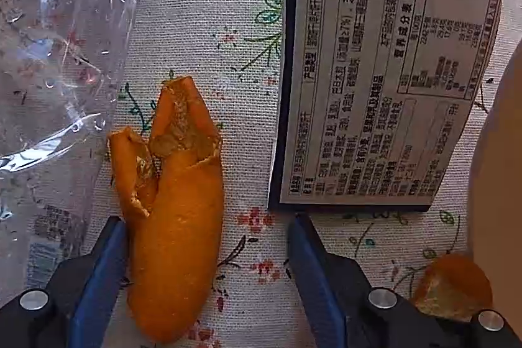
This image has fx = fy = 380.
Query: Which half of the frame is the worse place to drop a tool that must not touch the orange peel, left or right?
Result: left
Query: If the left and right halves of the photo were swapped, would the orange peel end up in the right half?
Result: yes
